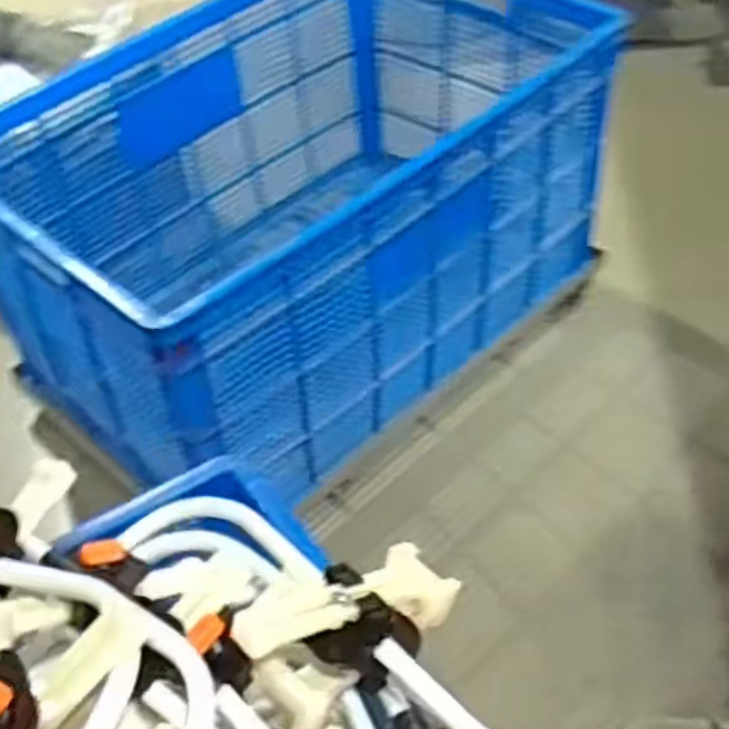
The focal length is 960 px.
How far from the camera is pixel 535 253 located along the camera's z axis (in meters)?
1.92

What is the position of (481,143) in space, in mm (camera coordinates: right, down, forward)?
(187, -354, 1565)

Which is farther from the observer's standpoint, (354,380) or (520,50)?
(520,50)

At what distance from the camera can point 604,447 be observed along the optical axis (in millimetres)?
1883

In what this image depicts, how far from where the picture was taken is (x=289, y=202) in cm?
231.7

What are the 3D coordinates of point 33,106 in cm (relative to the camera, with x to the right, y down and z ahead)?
(-58.0, -45.2, 168.2)

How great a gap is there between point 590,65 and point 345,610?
1.27 meters

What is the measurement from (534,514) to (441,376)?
0.32 metres

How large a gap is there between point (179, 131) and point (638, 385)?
3.543 ft

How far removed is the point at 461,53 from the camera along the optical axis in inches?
83.78

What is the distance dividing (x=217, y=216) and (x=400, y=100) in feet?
1.65

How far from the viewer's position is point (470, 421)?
1943mm

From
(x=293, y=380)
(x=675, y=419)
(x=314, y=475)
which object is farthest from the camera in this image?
(x=675, y=419)

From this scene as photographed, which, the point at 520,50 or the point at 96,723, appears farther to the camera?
the point at 520,50

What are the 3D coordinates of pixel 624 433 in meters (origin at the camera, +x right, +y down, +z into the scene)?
(0.509, 0.136, 1.902)

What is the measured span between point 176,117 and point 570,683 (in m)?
1.31

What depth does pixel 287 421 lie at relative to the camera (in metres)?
1.54

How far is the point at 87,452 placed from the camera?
6.080ft

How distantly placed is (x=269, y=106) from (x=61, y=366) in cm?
79.9

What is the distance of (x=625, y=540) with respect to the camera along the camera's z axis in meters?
1.69

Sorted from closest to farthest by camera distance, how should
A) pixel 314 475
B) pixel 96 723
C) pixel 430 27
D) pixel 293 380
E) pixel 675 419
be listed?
pixel 96 723
pixel 293 380
pixel 314 475
pixel 675 419
pixel 430 27

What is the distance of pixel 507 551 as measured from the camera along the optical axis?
5.655 ft
